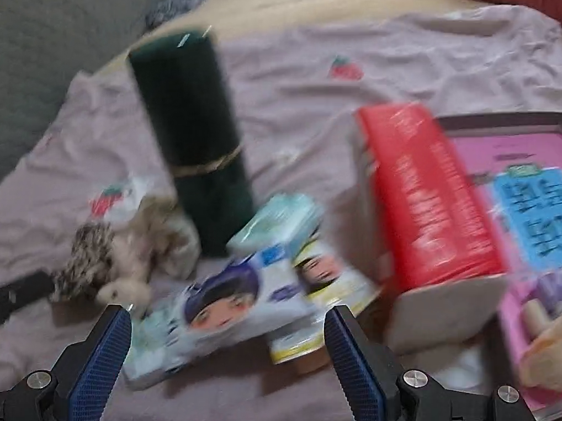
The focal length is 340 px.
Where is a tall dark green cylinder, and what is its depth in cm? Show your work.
Pixel: (192, 147)
Opposite edges: (162, 157), (239, 131)
Size in pixels = sqrt((239 - 162)**2 + (157 - 131)**2) = 81 px
True size ~ 6.4 cm
Distance from the camera = focal length * true size / size in pixels = 340 * 6.4 / 81 = 26.9 cm
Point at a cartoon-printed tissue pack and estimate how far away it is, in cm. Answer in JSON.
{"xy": [231, 307], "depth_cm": 20.9}
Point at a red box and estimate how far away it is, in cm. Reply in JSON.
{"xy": [424, 196], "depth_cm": 18.5}
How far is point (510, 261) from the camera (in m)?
0.208
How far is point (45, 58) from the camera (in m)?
0.747
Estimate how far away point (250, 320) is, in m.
0.197
